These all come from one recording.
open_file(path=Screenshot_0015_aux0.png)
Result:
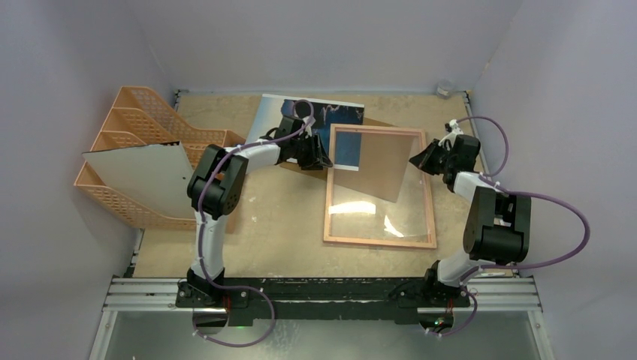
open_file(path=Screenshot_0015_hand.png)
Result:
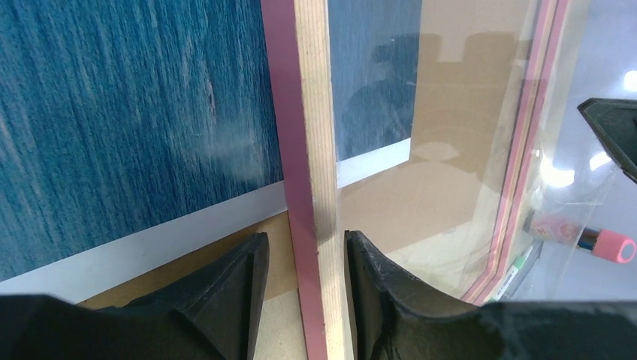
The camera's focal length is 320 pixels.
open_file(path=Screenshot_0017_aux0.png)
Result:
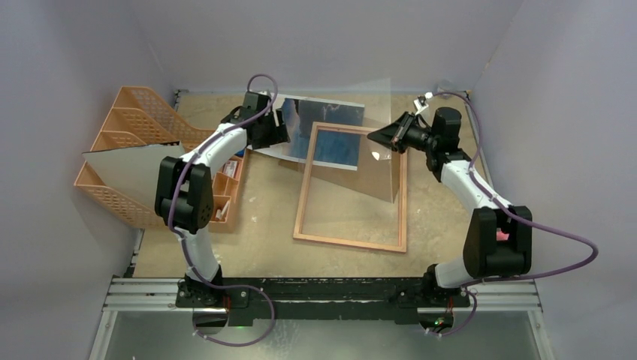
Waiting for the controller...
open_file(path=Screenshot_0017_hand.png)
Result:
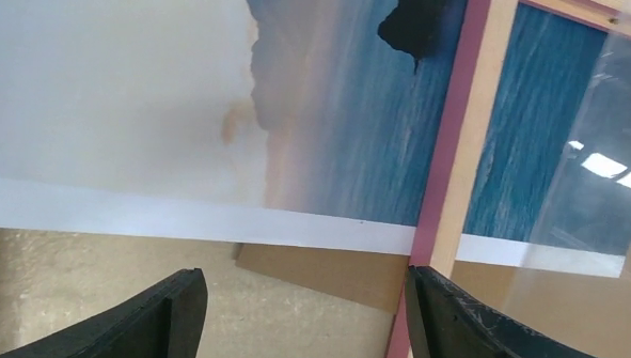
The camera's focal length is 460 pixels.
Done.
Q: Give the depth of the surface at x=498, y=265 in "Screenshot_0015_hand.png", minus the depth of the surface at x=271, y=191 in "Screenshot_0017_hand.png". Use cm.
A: 23.3 cm.
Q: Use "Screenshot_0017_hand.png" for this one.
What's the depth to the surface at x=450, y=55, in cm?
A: Roughly 24.3 cm.
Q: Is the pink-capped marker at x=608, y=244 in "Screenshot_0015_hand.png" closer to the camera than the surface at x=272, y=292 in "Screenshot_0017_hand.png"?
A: No.
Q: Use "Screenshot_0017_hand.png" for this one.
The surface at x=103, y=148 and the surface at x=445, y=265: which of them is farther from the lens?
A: The surface at x=445, y=265.
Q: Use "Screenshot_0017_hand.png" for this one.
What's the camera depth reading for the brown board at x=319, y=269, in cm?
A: Roughly 24.5 cm.
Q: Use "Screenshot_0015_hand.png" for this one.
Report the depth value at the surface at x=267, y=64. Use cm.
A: Roughly 13.0 cm.
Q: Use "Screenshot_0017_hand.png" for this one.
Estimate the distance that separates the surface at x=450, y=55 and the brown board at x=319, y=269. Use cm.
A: Roughly 13.3 cm.
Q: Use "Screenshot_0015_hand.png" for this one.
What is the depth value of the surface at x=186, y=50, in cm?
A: Roughly 10.8 cm.
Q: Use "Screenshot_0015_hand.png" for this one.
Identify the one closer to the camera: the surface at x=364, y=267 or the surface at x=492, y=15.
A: The surface at x=364, y=267.
